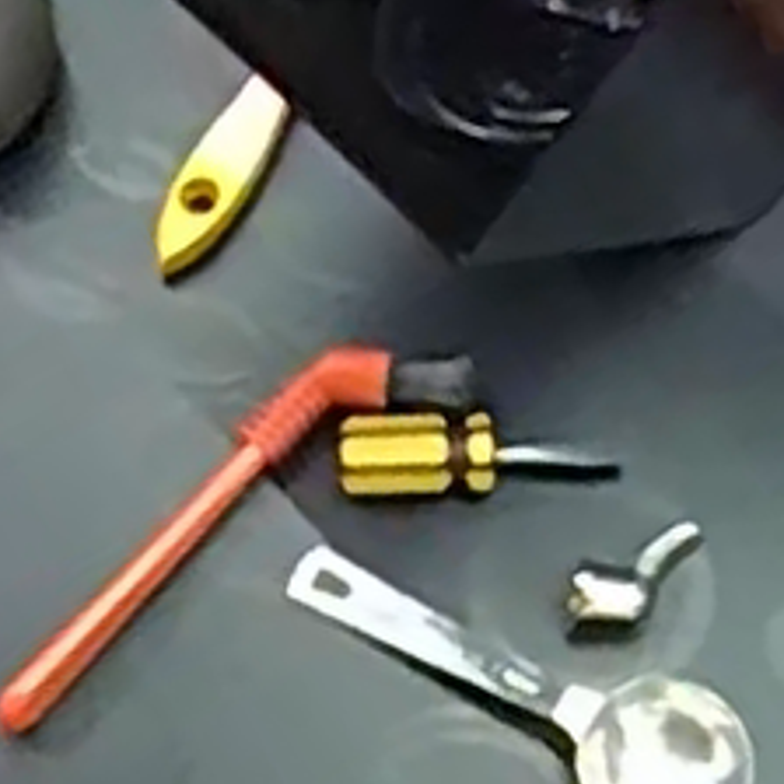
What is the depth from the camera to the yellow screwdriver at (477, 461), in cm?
55.8
